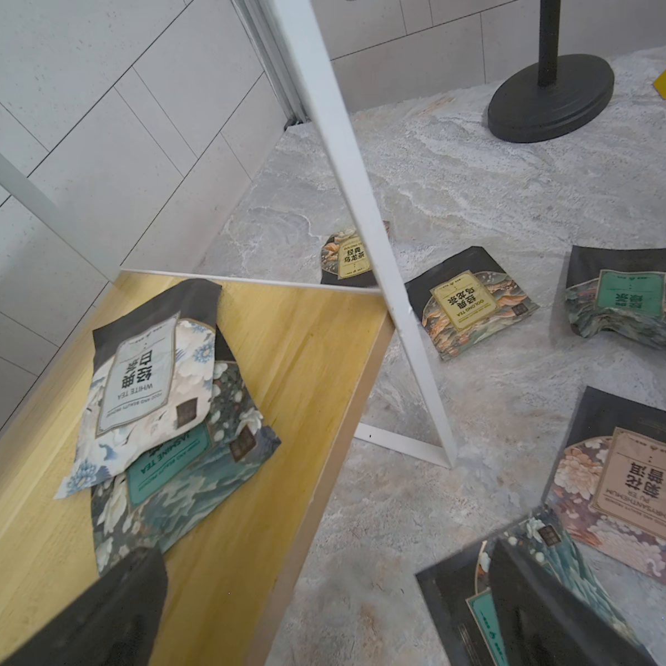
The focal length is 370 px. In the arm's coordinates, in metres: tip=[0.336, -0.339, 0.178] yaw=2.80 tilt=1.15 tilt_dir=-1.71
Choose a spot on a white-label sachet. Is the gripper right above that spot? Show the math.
White-label sachet: pixel (141, 375)
Going straight down, the gripper lands at: (448, 607)
Gap right in the image ≈ -0.082 m
Gap up in the image ≈ 0.070 m
Image right, in the arm's axes = (cos(yaw), sin(yaw)) = (cos(2.80), sin(2.80)) = (-0.942, 0.335)
Image up, in the arm's axes = (-sin(yaw), cos(yaw)) = (-0.335, -0.942)
Move = gap right * image right + gap up * image up = -0.082 * (-0.942, 0.335) + 0.070 * (-0.335, -0.942) = (0.054, -0.093) m
Goal = tip + move = (0.336, -0.339) + (0.054, -0.093) = (0.390, -0.432) m
Distance to move = sqrt(0.054^2 + (-0.093)^2) = 0.108 m
Lined up (within 0.02 m)? 0.108 >= 0.02, so no
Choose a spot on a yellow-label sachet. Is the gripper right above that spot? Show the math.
Yellow-label sachet: pixel (467, 303)
Going straight down, the gripper lands at: (448, 607)
Gap right in the image ≈ 0.055 m
Gap up in the image ≈ 0.192 m
Image right, in the arm's axes = (cos(yaw), sin(yaw)) = (cos(2.80), sin(2.80)) = (-0.942, 0.335)
Image up, in the arm's axes = (-sin(yaw), cos(yaw)) = (-0.335, -0.942)
Move = gap right * image right + gap up * image up = 0.055 * (-0.942, 0.335) + 0.192 * (-0.335, -0.942) = (-0.116, -0.162) m
Goal = tip + move = (0.336, -0.339) + (-0.116, -0.162) = (0.220, -0.501) m
Distance to move = sqrt((-0.116)^2 + (-0.162)^2) = 0.199 m
Lined up (within 0.02 m)? 0.199 >= 0.02, so no
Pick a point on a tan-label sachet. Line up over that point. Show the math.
Tan-label sachet: pixel (646, 490)
Going straight down, the gripper lands at: (448, 607)
Gap right in the image ≈ 0.116 m
Gap up in the image ≈ 0.047 m
Image right, in the arm's axes = (cos(yaw), sin(yaw)) = (cos(2.80), sin(2.80)) = (-0.942, 0.335)
Image up, in the arm's axes = (-sin(yaw), cos(yaw)) = (-0.335, -0.942)
Move = gap right * image right + gap up * image up = 0.116 * (-0.942, 0.335) + 0.047 * (-0.335, -0.942) = (-0.125, -0.005) m
Goal = tip + move = (0.336, -0.339) + (-0.125, -0.005) = (0.211, -0.344) m
Distance to move = sqrt((-0.125)^2 + (-0.005)^2) = 0.125 m
Already lined up (within 0.02 m)? 0.125 >= 0.02, so no
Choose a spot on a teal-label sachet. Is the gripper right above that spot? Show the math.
Teal-label sachet: pixel (176, 463)
Going straight down, the gripper lands at: (448, 607)
Gap right in the image ≈ -0.056 m
Gap up in the image ≈ 0.031 m
Image right, in the arm's axes = (cos(yaw), sin(yaw)) = (cos(2.80), sin(2.80)) = (-0.942, 0.335)
Image up, in the arm's axes = (-sin(yaw), cos(yaw)) = (-0.335, -0.942)
Move = gap right * image right + gap up * image up = -0.056 * (-0.942, 0.335) + 0.031 * (-0.335, -0.942) = (0.042, -0.048) m
Goal = tip + move = (0.336, -0.339) + (0.042, -0.048) = (0.378, -0.387) m
Distance to move = sqrt(0.042^2 + (-0.048)^2) = 0.064 m
Lined up (within 0.02 m)? 0.064 >= 0.02, so no
